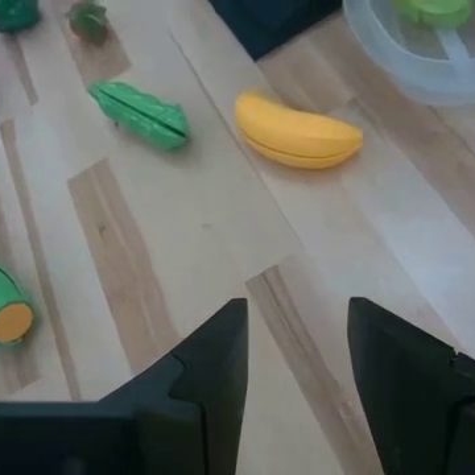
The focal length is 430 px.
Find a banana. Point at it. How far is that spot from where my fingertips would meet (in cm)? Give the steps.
Where the fingertips would meet: at (301, 313), depth: about 10.9 cm
Banana: at (302, 139), depth: about 27.1 cm
Ahead = object depth - fingertip depth = 27.1 - 10.9 = 16.2 cm
Right of the fingertips: about 1.7 cm
Down from the fingertips: about -8.2 cm
Straight-line distance = sqrt(ahead^2 + right^2 + down^2) = sqrt(16.2^2 + 1.7^2 + (-8.2)^2) = 18.2 cm
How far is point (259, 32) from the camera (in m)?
0.35
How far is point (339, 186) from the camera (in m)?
0.29
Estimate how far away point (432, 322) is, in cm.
24.2
